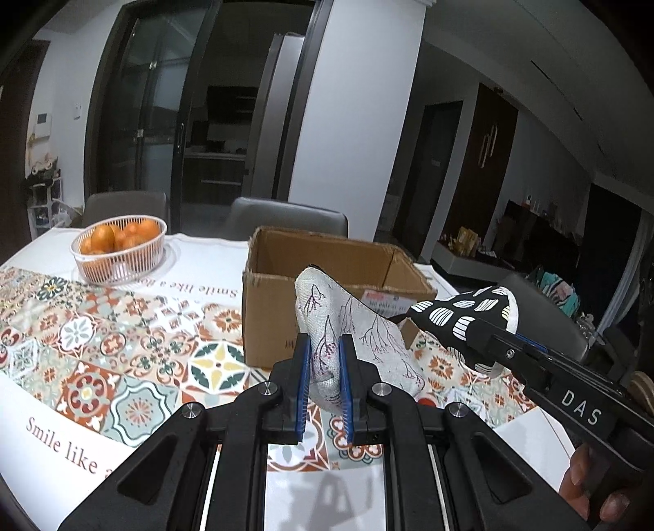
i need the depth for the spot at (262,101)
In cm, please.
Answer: 130.5 cm
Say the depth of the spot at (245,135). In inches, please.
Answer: 116.2 in
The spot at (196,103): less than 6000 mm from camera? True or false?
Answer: true
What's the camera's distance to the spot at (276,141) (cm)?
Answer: 135.4 cm
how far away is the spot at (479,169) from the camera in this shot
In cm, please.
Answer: 215.4 cm
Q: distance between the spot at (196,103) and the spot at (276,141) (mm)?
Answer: 2518 mm
